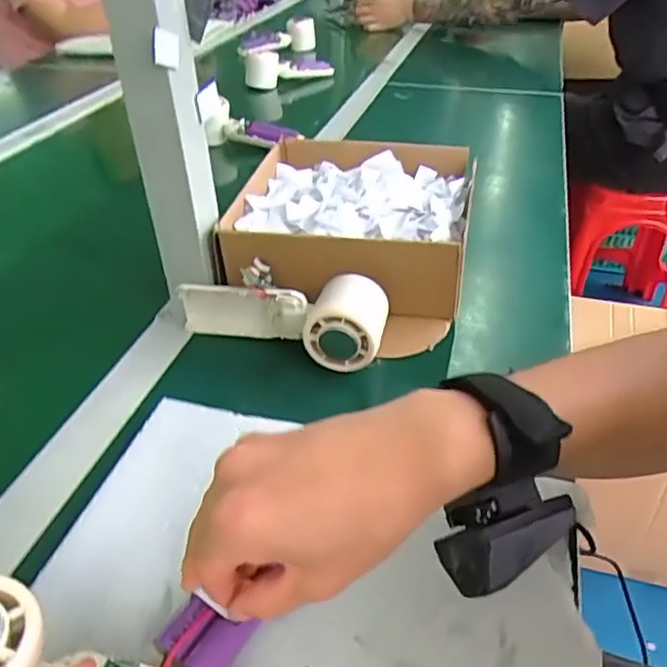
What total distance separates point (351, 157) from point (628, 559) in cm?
89.4

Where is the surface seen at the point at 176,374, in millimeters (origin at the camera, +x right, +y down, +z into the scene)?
(-116, 30, 442)

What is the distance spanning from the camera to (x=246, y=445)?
25.4 cm

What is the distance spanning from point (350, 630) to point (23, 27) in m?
1.711

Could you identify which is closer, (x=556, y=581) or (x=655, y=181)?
(x=556, y=581)

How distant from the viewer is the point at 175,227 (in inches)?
19.12

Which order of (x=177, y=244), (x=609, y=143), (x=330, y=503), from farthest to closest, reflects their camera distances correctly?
(x=609, y=143)
(x=177, y=244)
(x=330, y=503)

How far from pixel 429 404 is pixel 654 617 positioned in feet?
3.510

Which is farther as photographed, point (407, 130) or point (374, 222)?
point (407, 130)

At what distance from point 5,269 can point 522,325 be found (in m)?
0.609

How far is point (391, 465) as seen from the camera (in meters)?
0.242

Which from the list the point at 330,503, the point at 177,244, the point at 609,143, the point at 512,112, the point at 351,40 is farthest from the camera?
the point at 351,40

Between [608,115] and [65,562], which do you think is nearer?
[65,562]

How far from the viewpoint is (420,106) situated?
40.62 inches

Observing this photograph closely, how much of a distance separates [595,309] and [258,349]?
3.066 ft

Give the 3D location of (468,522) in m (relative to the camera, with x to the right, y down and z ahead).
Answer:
(0.063, 0.088, 0.280)

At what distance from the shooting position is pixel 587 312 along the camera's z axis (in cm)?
120.6

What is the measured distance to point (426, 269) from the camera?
1.539 ft

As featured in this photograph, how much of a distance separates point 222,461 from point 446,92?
0.959 meters

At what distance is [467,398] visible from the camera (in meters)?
0.270

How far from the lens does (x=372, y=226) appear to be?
51.4cm

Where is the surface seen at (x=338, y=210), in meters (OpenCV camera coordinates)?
(0.004, -0.108, 0.529)

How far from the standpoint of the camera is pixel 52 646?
0.944ft
